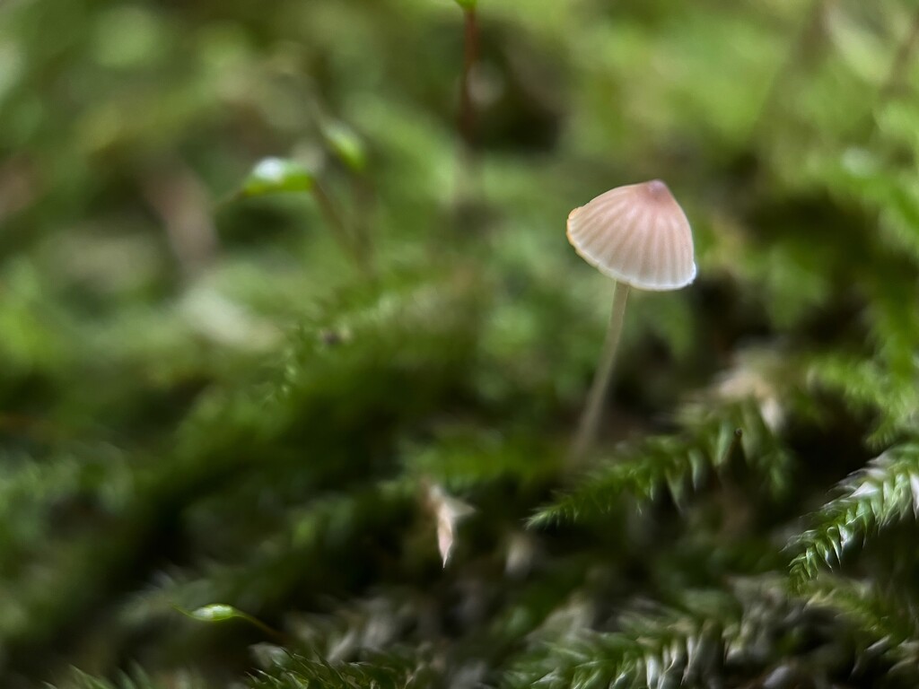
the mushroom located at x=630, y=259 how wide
0.006 m
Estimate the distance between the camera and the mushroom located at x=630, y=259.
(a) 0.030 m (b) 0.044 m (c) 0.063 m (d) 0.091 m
b
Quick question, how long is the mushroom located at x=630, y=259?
0.013 m
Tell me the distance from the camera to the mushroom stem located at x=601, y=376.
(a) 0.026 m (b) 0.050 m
b
